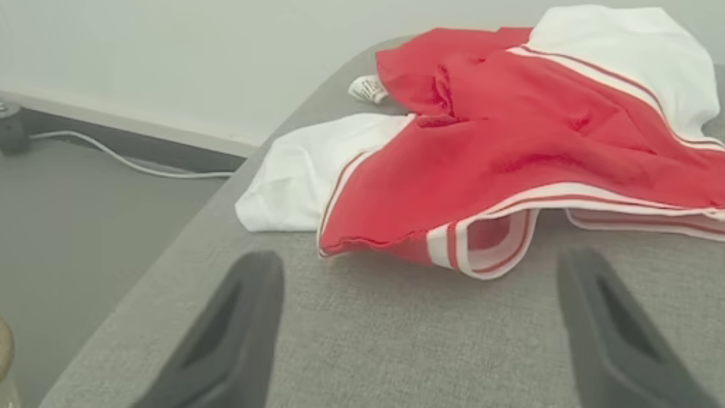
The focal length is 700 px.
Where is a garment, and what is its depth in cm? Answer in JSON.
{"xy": [484, 168], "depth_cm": 29.4}
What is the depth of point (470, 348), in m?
0.28
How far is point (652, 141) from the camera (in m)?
0.36
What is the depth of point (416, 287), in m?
0.31
